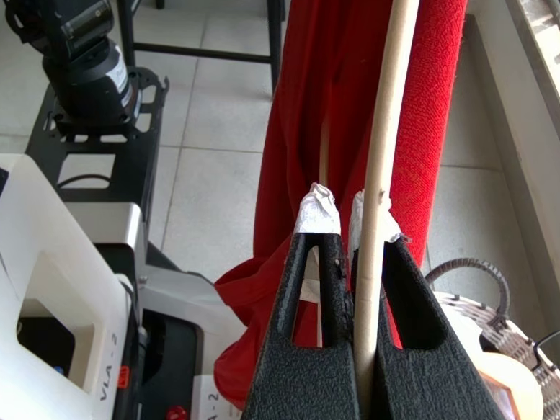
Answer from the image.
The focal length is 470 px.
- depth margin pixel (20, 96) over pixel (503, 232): 168 millimeters.
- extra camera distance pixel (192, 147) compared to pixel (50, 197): 905 millimeters.
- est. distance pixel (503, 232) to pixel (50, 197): 1069 millimeters.
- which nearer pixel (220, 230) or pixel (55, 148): Pixel (55, 148).
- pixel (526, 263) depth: 1069 millimeters.
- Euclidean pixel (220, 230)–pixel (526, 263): 723 millimeters.
